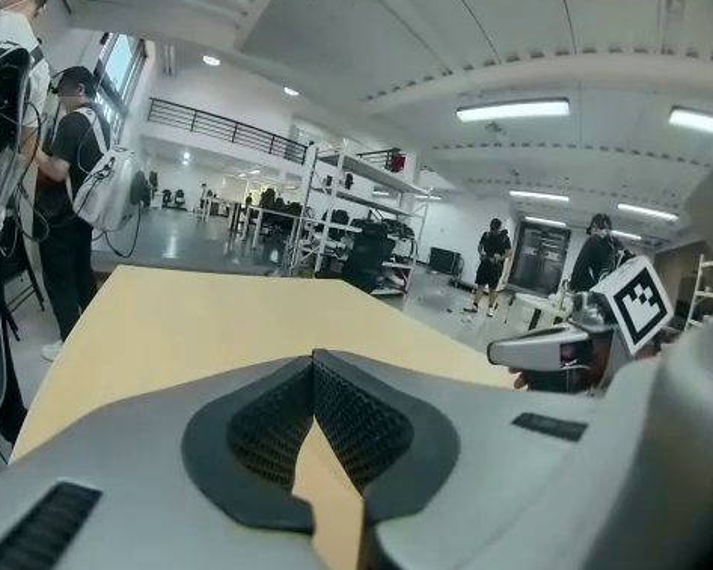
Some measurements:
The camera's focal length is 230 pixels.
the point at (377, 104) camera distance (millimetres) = 2456
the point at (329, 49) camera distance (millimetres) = 1555
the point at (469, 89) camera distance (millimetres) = 1725
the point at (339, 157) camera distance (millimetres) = 2221
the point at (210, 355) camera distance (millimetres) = 372
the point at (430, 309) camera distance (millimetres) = 3616
